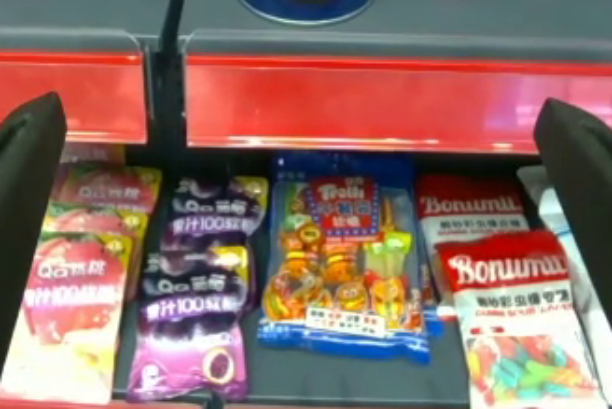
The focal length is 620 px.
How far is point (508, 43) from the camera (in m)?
0.258
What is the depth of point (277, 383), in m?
0.572
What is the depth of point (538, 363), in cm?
57.7
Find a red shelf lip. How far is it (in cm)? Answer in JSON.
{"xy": [265, 99], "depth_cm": 26.1}
